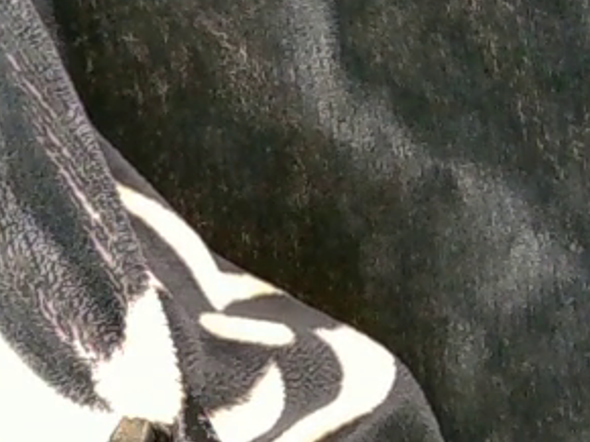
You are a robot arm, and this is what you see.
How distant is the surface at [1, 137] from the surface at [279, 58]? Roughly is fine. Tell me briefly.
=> About 10 cm apart.
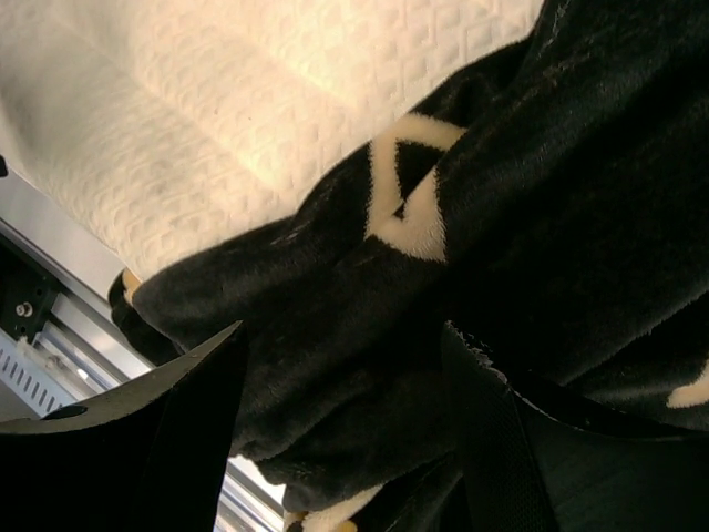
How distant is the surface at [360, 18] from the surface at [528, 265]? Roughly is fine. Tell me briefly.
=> About 14 cm apart.
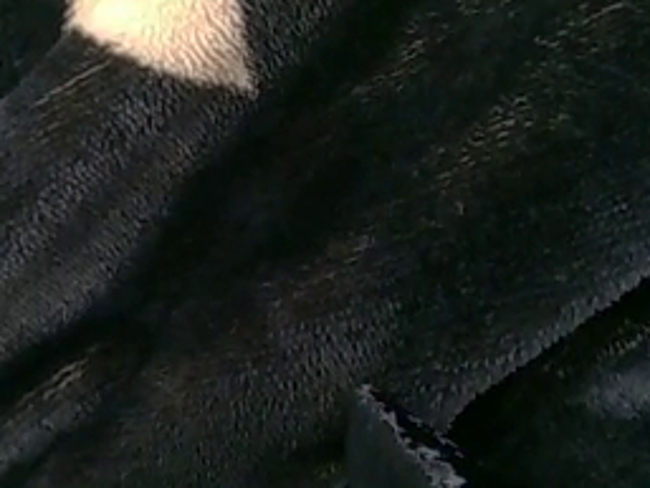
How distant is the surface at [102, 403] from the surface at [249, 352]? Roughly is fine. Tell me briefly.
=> About 3 cm apart.
